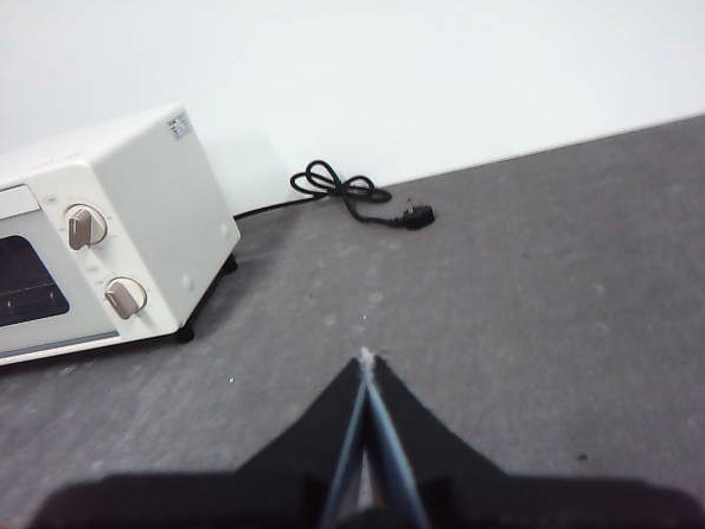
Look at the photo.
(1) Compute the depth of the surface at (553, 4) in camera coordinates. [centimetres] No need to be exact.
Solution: about 64cm
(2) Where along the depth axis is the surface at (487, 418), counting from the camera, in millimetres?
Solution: about 349mm
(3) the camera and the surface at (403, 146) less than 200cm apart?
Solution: yes
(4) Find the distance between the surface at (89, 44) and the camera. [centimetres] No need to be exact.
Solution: about 74cm
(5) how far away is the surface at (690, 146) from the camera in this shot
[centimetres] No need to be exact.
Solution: about 61cm
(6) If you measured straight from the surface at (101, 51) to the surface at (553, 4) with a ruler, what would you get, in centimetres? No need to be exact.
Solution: about 59cm
